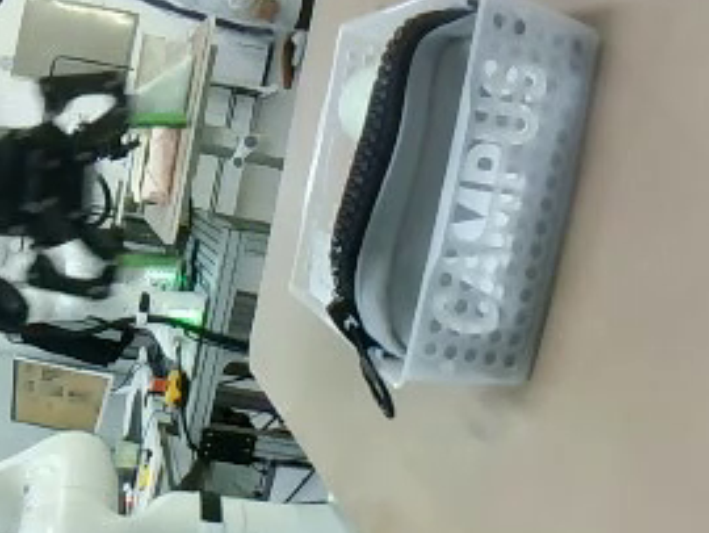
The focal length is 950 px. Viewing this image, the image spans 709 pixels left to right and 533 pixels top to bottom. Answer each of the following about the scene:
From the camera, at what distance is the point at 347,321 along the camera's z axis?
1.699 feet

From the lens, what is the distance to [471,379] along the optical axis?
1.627ft

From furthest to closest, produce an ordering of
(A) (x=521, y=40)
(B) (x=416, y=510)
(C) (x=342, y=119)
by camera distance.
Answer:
(C) (x=342, y=119), (B) (x=416, y=510), (A) (x=521, y=40)

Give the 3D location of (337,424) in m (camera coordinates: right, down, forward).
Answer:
(-0.013, 0.135, 0.813)

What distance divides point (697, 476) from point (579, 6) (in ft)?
0.913

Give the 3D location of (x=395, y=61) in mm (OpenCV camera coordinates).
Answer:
(23, -108, 498)

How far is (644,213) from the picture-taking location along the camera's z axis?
1.404ft

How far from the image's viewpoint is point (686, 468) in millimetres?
364

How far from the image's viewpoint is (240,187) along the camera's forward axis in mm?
3191

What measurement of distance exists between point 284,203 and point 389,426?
1.693 feet

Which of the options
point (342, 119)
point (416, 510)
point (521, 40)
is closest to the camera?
point (521, 40)

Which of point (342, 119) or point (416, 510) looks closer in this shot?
point (416, 510)

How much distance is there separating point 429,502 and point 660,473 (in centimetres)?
24.2

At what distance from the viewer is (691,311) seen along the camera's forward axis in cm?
38.2

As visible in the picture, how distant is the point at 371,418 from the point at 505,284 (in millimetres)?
268

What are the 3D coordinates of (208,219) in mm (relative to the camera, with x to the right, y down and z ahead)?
(-425, -141, 2772)

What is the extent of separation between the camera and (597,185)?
47.6 centimetres

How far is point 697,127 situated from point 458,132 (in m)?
0.119

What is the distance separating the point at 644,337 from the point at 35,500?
0.708 m

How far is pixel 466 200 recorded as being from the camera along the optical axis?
479 mm

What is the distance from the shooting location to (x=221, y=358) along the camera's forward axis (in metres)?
2.459
